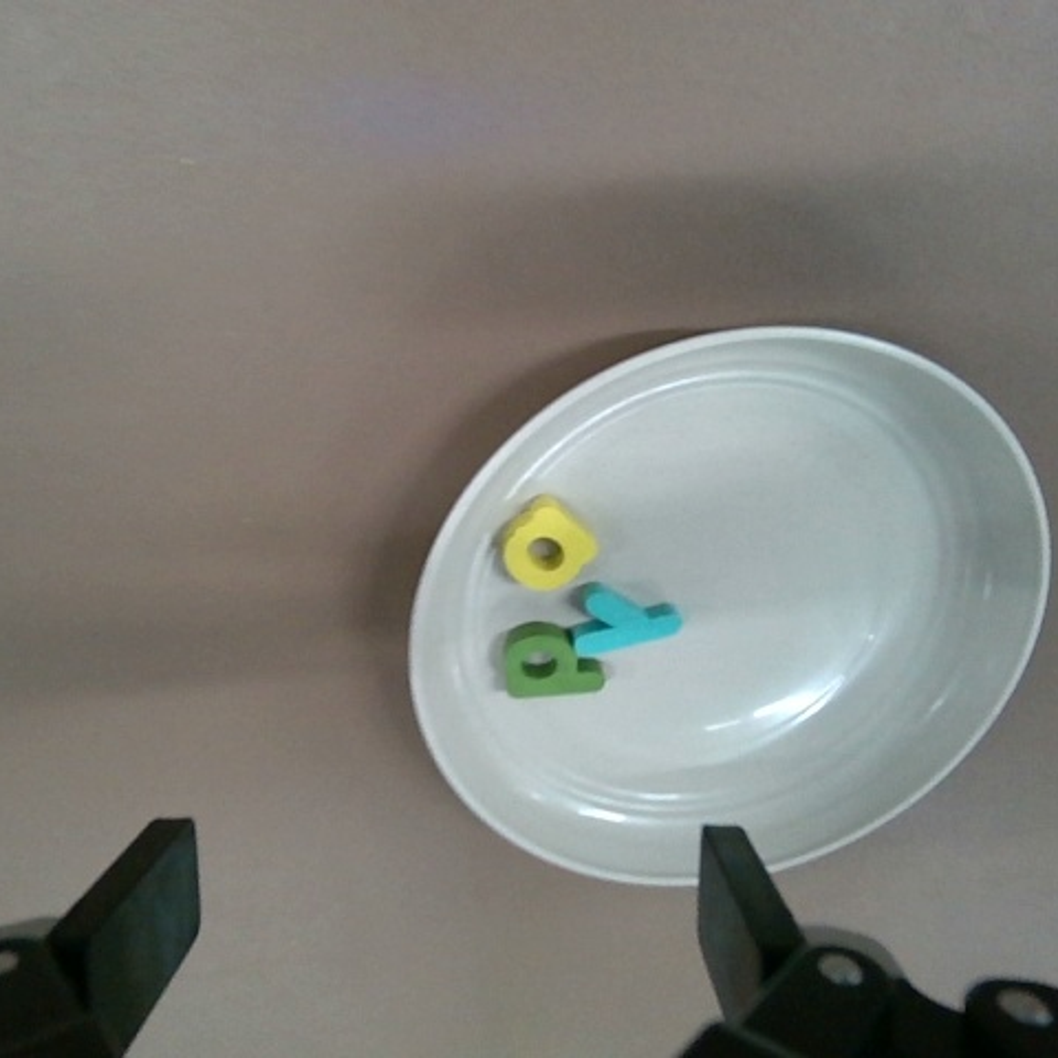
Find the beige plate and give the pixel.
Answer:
862,552
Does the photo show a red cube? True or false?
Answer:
False.
